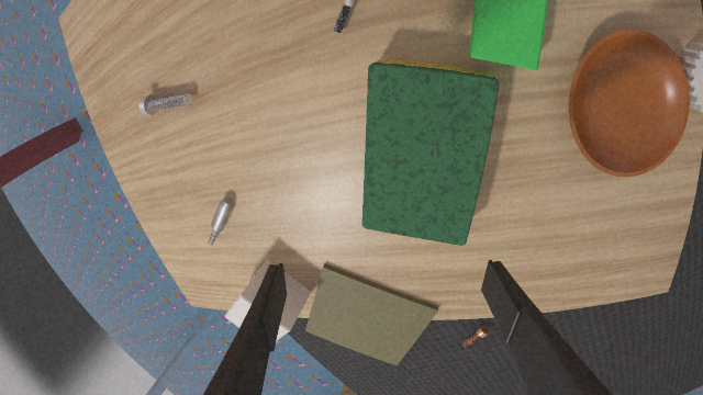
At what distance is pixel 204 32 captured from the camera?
216 mm

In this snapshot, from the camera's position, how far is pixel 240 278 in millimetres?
346

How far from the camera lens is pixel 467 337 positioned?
0.969 ft

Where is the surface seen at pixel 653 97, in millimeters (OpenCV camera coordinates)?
(191, -64, 144)

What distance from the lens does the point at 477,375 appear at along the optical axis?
0.324m

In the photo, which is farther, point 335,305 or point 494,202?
point 335,305

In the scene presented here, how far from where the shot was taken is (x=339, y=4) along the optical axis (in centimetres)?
18.4

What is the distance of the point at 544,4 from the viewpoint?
129 millimetres

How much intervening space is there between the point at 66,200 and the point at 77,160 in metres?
0.580

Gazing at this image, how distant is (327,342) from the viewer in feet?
1.189

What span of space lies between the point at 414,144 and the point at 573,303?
0.685 ft

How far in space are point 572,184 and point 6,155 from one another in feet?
6.419

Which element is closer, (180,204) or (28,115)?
(180,204)

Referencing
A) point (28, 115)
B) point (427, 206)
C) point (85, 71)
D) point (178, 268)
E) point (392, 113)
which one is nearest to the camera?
point (392, 113)

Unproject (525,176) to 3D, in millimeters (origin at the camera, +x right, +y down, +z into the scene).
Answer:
(117, -14, 203)

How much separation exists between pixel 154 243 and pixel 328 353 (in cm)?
26.0

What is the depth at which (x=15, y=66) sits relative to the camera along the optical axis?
4.461 feet
